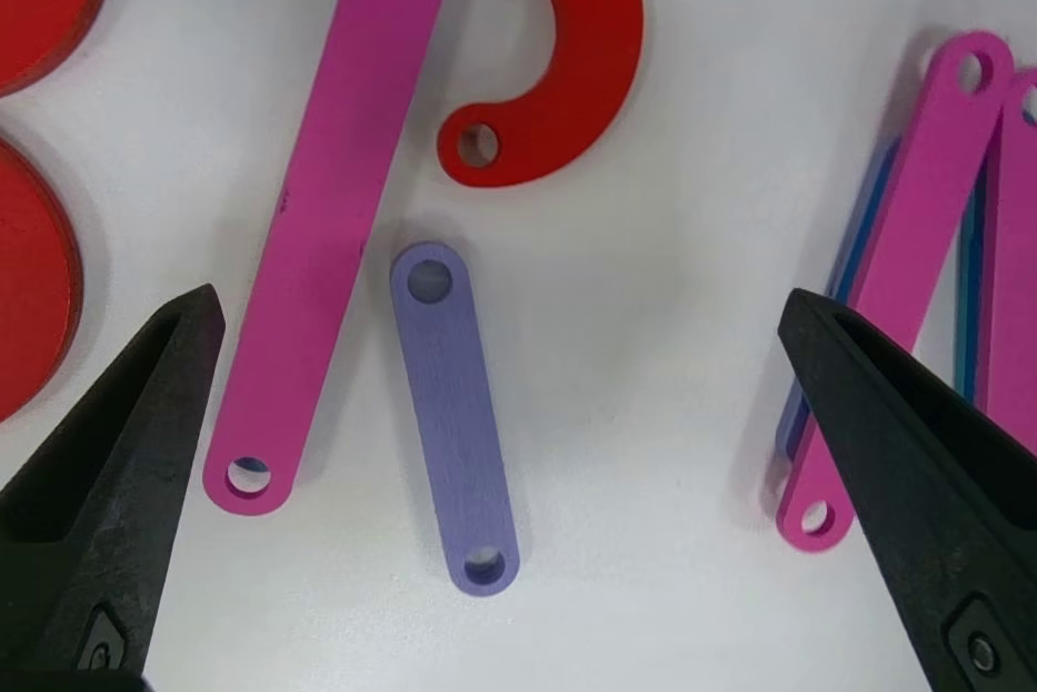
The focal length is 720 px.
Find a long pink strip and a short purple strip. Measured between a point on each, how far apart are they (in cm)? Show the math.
Long pink strip: pixel (328, 227), depth ≈ 15.3 cm
Short purple strip: pixel (455, 417), depth ≈ 16.7 cm
Gap in the image plane ≈ 5.0 cm
Depth gap = 16.7 - 15.3 = 1.4 cm
Distance = sqrt(gap in the image plane^2 + depth gap^2) = sqrt(5.0^2 + 1.4^2) = 5.2 cm
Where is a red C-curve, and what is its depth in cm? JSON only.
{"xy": [571, 71], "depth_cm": 15.6}
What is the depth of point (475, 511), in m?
0.172
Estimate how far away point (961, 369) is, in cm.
19.3
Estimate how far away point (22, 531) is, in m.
0.074
